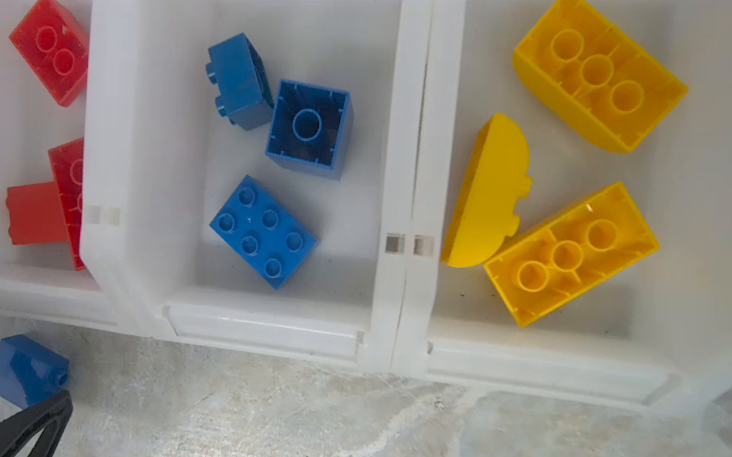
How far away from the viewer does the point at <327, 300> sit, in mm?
245 mm.
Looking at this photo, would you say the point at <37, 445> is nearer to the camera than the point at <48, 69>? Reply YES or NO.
YES.
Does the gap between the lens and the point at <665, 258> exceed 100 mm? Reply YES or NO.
YES.
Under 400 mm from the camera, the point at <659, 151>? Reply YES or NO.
YES.
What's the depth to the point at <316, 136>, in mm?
206 mm.
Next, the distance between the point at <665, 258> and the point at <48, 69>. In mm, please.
318 mm.
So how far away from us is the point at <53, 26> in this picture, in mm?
238 mm.
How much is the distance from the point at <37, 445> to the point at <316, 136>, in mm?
195 mm.
